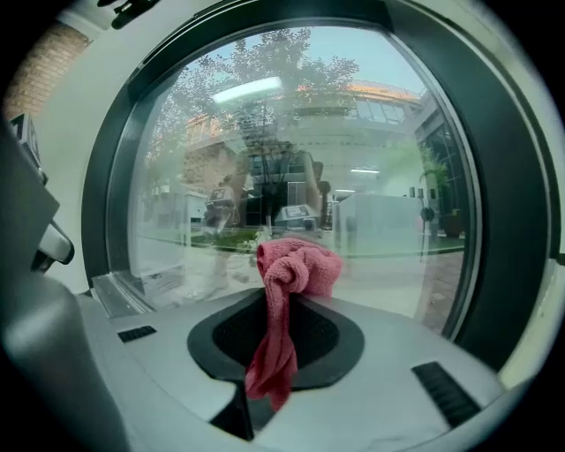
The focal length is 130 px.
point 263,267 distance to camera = 10.0 centimeters.
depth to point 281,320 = 8.8 centimeters.
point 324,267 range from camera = 9.4 centimeters.
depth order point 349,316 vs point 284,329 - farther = Point 284,329.
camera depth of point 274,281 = 9.1 centimeters.
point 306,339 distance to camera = 7.0 centimeters.
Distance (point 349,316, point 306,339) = 3.6 centimeters.
